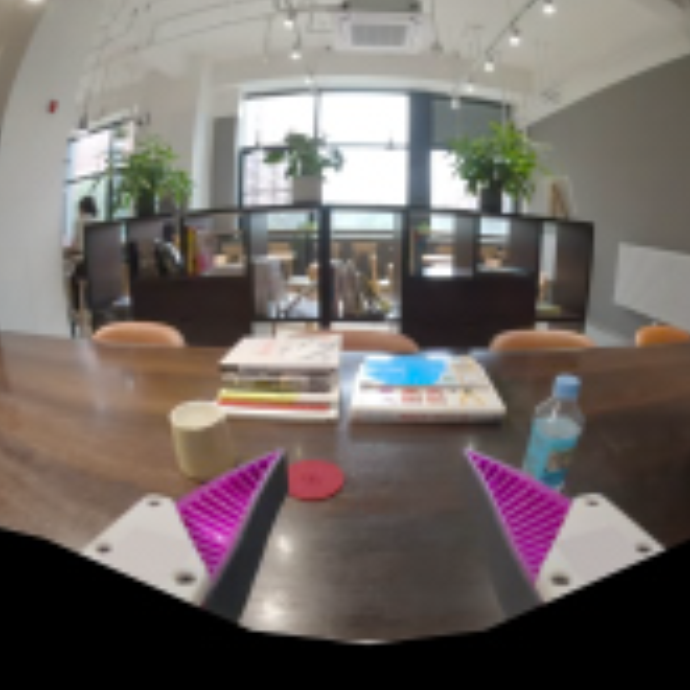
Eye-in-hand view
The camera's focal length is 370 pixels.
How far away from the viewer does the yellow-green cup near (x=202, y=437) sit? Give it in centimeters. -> 46 centimeters from the camera.
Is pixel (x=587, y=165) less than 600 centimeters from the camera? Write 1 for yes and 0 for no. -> 1
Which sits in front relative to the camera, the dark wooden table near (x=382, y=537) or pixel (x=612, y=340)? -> The nearer one is the dark wooden table near (x=382, y=537).
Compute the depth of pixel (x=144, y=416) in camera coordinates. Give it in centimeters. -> Somewhere near 63 centimeters.
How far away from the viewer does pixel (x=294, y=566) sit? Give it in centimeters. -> Roughly 34 centimeters from the viewpoint.
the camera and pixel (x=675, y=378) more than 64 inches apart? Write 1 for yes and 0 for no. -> 0
